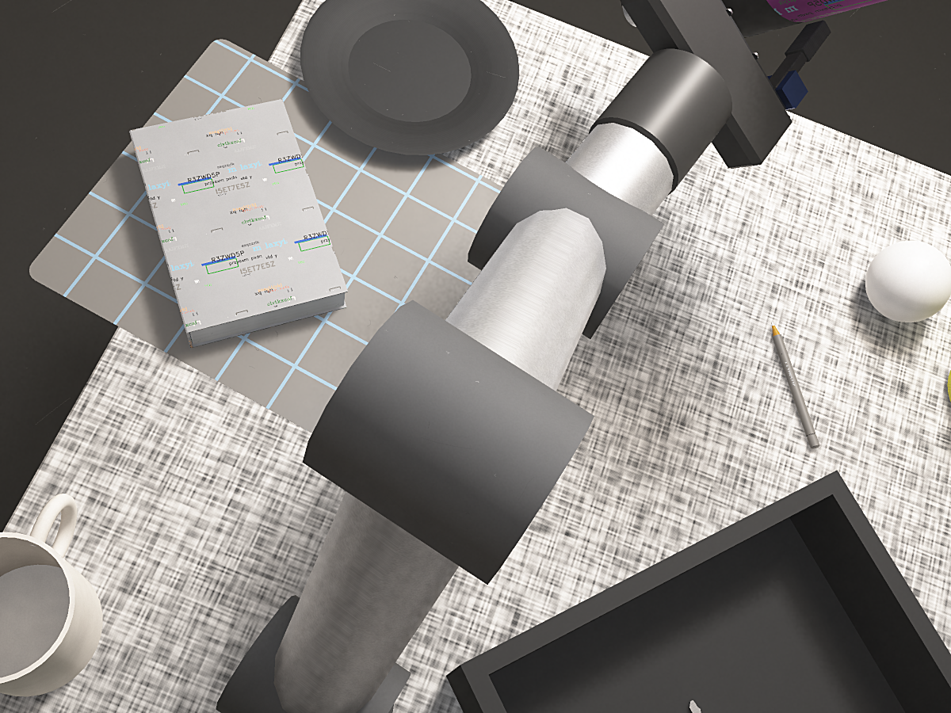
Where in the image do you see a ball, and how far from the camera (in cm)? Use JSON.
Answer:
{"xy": [909, 281], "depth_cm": 83.0}

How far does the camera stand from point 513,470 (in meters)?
0.374

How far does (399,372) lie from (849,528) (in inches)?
18.44

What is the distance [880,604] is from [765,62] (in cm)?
132.2

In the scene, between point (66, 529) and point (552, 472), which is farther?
point (66, 529)

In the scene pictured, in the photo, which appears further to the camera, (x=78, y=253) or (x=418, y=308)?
(x=78, y=253)

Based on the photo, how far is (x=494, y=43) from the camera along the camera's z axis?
36.02 inches

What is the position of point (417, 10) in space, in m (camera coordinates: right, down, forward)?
(-0.051, -0.302, 0.923)

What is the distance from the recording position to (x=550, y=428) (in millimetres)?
384

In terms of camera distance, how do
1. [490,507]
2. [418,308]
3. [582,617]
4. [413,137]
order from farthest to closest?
[413,137] → [582,617] → [418,308] → [490,507]

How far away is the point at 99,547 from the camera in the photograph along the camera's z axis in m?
0.724

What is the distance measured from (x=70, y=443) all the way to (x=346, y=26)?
0.417 meters

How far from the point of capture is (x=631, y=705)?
2.406ft

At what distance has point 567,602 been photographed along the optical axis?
0.757 metres

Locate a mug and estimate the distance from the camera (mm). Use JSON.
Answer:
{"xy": [44, 607], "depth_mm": 701}

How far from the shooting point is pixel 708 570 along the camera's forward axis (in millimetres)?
778

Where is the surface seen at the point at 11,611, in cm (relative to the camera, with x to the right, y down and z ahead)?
(-30.6, 16.9, 69.7)

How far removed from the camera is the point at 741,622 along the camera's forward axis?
76.7 centimetres

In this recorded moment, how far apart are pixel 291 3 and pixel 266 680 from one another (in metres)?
1.398
